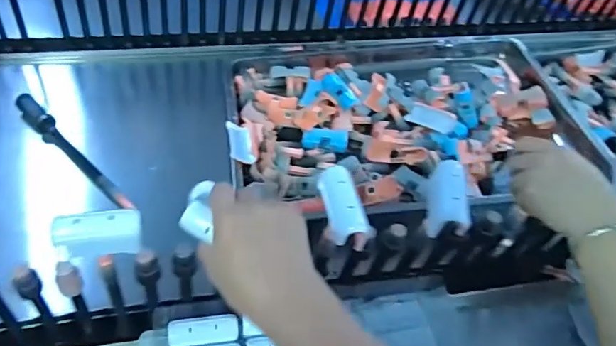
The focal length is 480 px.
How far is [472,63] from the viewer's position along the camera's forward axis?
966 mm

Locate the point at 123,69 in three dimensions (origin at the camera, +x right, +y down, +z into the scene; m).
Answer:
(-0.398, -0.223, 0.990)

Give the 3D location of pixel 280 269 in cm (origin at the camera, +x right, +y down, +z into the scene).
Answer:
(-2.3, 7.2, 37.4)

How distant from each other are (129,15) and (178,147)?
32.6 cm

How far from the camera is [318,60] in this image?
96.8 cm

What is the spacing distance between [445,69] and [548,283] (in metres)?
0.427

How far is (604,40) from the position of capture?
45.87 inches

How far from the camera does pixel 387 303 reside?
623mm

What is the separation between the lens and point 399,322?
0.623 m

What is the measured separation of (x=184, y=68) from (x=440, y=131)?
54.8 centimetres

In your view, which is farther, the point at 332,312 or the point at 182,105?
the point at 182,105

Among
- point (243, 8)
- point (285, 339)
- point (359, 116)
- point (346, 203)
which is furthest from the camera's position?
point (243, 8)

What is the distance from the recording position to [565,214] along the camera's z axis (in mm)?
485

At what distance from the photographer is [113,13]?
87.4 centimetres

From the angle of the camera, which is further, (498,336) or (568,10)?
(568,10)

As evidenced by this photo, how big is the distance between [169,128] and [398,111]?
0.520m

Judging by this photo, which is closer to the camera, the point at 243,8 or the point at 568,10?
the point at 243,8

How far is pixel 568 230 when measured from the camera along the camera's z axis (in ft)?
1.584

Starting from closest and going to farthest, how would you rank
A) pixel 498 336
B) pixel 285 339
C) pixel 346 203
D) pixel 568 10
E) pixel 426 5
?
pixel 285 339, pixel 346 203, pixel 498 336, pixel 426 5, pixel 568 10

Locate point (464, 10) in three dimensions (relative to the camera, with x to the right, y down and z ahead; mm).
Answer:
(345, -367, 1100)

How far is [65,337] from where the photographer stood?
0.570m

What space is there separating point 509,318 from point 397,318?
8.29 inches

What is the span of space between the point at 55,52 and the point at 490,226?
32.80 inches
